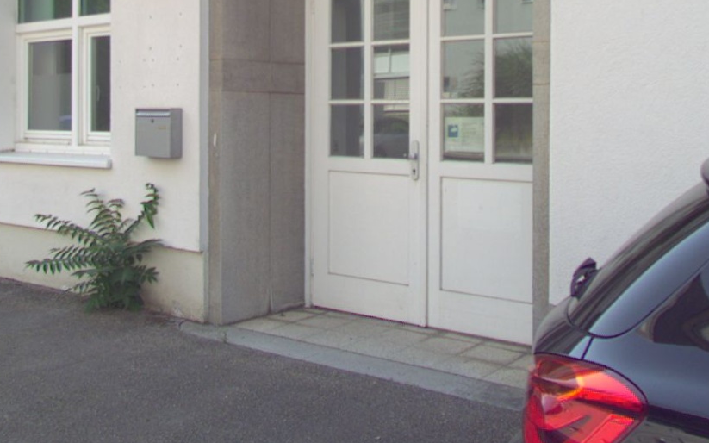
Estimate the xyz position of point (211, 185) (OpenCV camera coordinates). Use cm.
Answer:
(-94, -23, 558)

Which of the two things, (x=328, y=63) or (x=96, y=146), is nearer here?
(x=328, y=63)

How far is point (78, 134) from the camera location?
266 inches

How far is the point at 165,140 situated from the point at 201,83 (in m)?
0.43

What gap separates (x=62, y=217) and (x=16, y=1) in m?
2.11

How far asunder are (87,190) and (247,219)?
1385 mm

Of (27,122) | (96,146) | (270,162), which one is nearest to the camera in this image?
(270,162)

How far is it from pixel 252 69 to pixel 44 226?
85.5 inches

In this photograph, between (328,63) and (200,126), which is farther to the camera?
(328,63)

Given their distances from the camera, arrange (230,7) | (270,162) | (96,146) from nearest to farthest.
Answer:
(230,7), (270,162), (96,146)

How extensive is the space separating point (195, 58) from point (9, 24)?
2.67 m

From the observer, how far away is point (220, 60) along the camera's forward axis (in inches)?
216

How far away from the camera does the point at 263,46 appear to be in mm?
5680

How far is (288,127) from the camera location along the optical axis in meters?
5.93

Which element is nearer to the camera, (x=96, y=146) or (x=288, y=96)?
(x=288, y=96)

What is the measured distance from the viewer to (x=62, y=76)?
7.63 meters

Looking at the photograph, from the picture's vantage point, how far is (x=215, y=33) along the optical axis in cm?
546

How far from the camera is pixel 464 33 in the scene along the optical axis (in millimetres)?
5308

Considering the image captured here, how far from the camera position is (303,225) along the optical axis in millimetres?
6076

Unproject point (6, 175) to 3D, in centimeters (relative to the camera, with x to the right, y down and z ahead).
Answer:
(-286, -35, 684)

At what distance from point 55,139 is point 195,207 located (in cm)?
218

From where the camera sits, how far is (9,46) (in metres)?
7.18

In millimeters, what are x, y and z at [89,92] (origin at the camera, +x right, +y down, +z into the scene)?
(-2157, -1000, 6753)
